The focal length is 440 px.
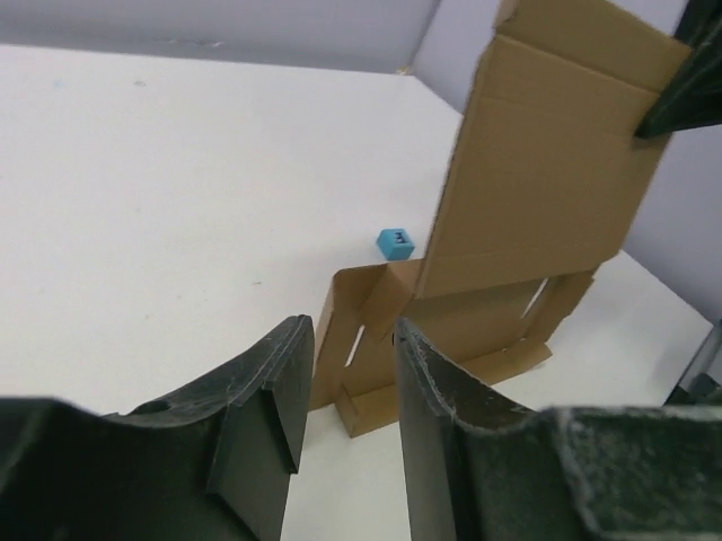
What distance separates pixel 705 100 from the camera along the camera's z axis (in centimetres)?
29.3

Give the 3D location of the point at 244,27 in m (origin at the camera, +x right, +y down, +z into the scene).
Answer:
(-0.189, -0.384, 0.679)

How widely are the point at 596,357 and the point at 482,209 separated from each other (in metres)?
0.331

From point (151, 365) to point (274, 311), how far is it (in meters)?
0.102

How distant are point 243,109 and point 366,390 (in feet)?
1.333

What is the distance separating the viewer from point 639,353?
19.96 inches

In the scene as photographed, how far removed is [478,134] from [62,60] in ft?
1.714

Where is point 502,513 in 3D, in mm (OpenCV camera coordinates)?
(16, 27, 50)

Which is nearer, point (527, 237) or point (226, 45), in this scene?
point (527, 237)

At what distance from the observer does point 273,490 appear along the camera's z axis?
10.0cm

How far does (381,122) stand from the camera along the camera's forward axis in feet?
2.240

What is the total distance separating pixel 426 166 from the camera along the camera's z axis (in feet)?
2.089

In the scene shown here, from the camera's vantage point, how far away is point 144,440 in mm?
44

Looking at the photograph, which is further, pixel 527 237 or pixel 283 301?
pixel 283 301

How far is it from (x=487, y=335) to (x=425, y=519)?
0.310m

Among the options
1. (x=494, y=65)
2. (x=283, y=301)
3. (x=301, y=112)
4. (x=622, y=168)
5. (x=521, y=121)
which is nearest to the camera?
(x=494, y=65)

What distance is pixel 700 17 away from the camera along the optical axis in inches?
10.94

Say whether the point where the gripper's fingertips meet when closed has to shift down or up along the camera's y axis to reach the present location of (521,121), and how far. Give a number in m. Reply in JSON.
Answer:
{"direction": "up", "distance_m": 0.090}

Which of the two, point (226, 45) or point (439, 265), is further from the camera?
point (226, 45)

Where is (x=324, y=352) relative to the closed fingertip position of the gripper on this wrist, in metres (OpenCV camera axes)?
(-0.021, 0.031, 0.119)

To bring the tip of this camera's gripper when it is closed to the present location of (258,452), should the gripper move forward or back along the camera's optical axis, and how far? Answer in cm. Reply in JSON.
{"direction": "back", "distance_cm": 6.4}

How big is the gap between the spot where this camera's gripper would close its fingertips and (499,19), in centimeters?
13.3

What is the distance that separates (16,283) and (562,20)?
1.191ft

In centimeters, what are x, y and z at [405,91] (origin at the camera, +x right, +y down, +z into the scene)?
(7.3, -33.8, 81.3)

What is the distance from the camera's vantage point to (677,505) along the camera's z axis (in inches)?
1.22

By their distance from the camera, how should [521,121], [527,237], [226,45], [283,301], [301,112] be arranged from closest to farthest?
[521,121], [527,237], [283,301], [301,112], [226,45]

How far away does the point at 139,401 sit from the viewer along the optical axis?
27.6 centimetres
